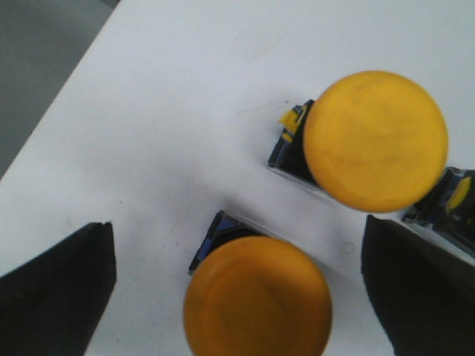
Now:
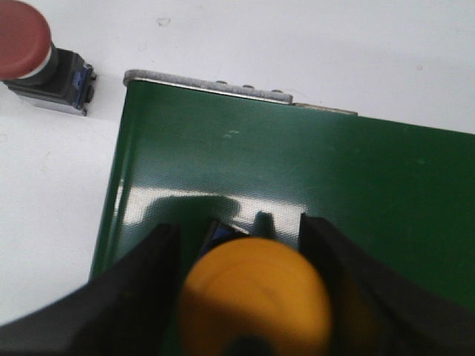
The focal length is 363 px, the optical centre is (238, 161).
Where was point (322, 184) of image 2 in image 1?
out of view
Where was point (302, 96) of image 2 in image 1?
out of view
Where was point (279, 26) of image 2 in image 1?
out of view
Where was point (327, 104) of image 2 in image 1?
out of view
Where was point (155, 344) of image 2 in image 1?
on the gripper
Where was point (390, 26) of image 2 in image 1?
out of view
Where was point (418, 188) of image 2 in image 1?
out of view
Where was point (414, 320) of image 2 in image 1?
on the gripper
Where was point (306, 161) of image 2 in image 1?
out of view
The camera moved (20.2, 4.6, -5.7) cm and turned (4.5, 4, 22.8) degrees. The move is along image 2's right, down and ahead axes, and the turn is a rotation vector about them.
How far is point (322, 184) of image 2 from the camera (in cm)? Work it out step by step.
Match in image 1: out of view, so can't triangulate
Estimated depth ~ 17.0 cm
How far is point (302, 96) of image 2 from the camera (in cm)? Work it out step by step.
Match in image 1: out of view, so can't triangulate
Estimated depth ~ 25.0 cm
